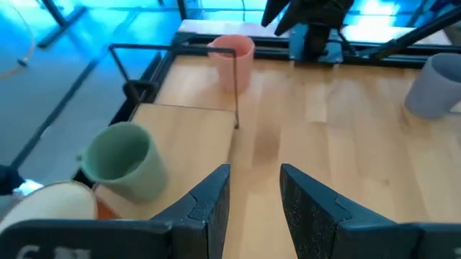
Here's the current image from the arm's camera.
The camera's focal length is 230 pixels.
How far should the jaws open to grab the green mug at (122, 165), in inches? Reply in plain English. roughly 4.4in
